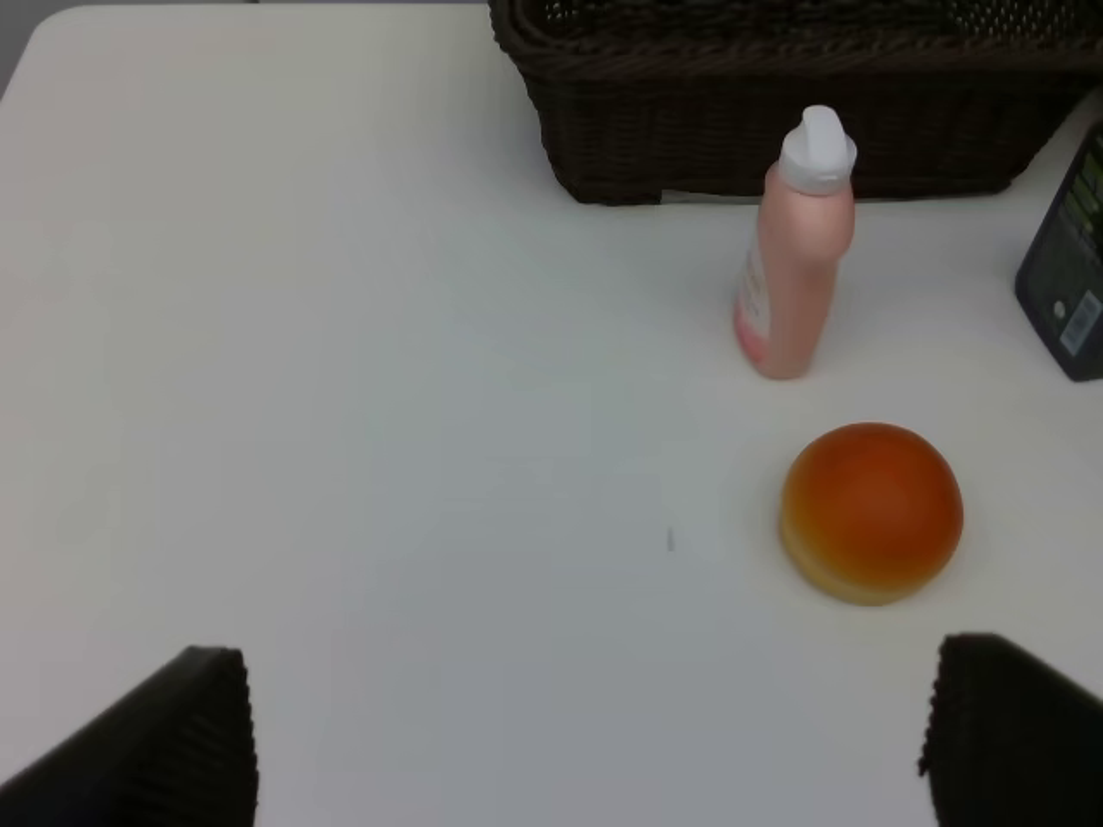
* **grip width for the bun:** 7 cm.
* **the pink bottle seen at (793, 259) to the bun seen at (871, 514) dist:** 11 cm.
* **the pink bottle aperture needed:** 4 cm.
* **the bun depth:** 39 cm.
